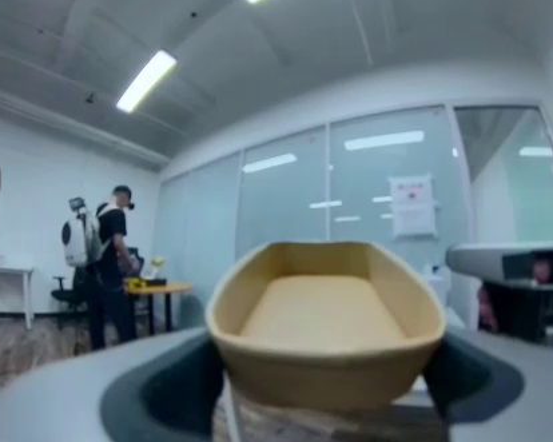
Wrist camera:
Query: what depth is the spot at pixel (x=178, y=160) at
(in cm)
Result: Around 322.7 cm
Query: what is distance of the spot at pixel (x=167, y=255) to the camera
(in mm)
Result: Around 2936 mm
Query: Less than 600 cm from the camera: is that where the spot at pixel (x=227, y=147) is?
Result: Yep
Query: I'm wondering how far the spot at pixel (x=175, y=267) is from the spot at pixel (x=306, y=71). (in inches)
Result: Around 119.8 in
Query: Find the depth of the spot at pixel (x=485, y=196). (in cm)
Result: Around 96.2 cm
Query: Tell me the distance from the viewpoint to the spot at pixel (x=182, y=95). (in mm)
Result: Around 2914 mm
